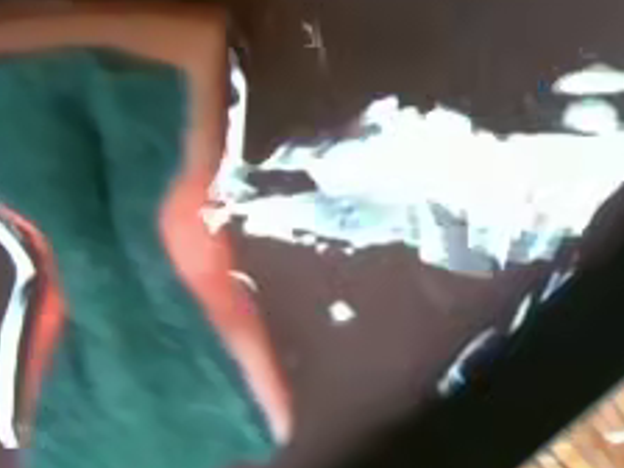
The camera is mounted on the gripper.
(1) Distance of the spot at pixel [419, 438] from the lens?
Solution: 0.216 m
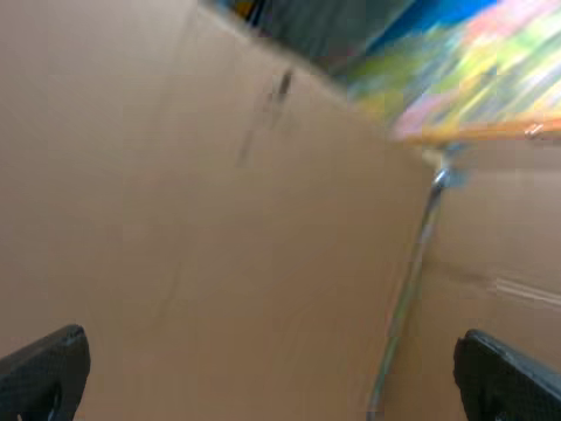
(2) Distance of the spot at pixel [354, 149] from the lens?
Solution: 0.762 m
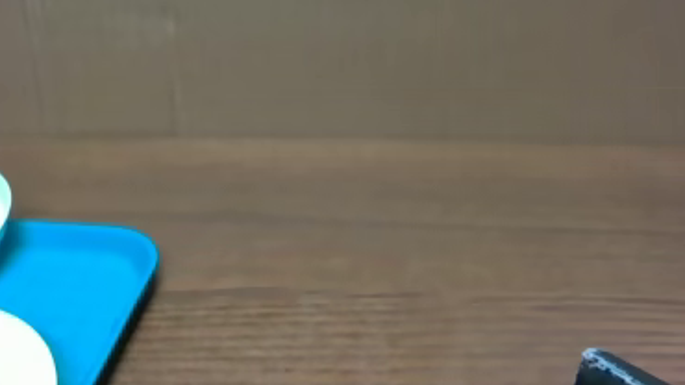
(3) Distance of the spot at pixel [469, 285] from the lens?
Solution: 0.419 m
